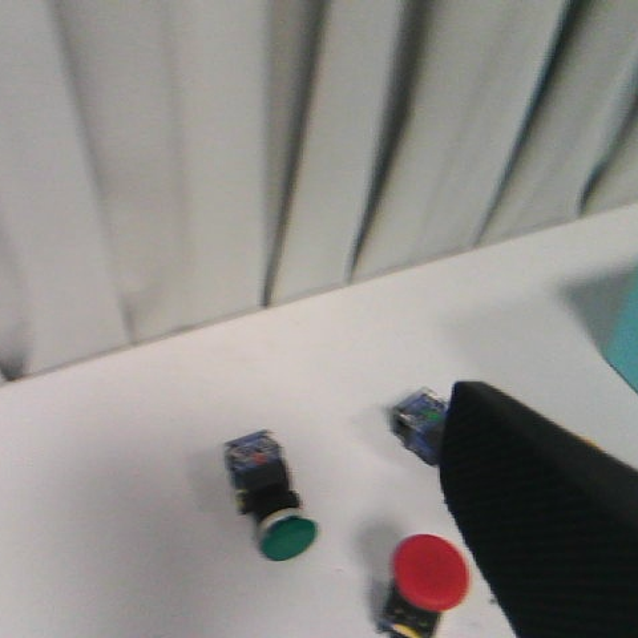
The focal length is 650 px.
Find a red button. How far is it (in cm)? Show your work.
Location: (429, 570)
Edge pixels: (394, 572), (467, 572)
Size in the image = 467 − 394 = 73 px
Real size ≈ 3.6 cm
Depth = focal length × real size ÷ size in the image = 650 × 3.6 ÷ 73 = 32.1 cm
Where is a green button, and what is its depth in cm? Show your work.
Location: (291, 534)
Edge pixels: (262, 551), (315, 524)
Size in the image = √((315 − 262)² + (551 − 524)²) = 59 px
Real size ≈ 3.7 cm
Depth = focal length × real size ÷ size in the image = 650 × 3.7 ÷ 59 = 40.8 cm
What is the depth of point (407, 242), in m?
0.532
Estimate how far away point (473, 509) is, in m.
0.095
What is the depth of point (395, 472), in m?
0.475
